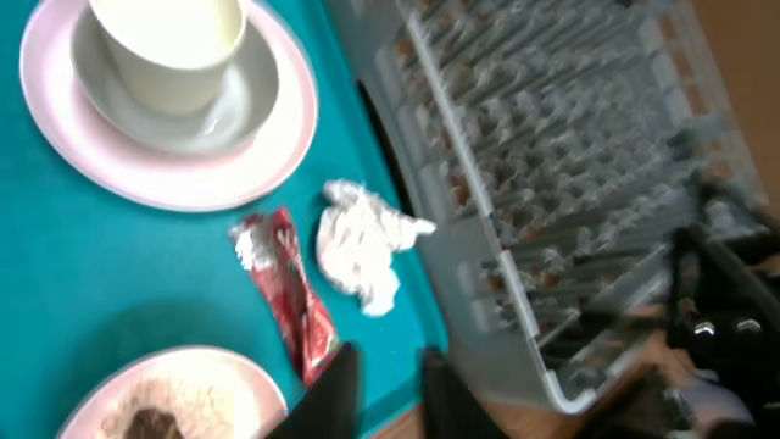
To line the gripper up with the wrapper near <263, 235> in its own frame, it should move 3.6 inches to the left and 2.6 inches down.
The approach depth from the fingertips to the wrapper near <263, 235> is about 7.2 inches.
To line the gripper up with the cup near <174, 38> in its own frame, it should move 4.6 inches to the left and 2.6 inches up.
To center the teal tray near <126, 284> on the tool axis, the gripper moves 6.8 inches to the left and 3.1 inches down.
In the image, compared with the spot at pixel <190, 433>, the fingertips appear higher.
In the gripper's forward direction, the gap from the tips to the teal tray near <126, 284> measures 5.5 inches.
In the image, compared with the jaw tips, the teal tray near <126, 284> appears higher.
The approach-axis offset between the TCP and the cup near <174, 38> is 6.4 inches.
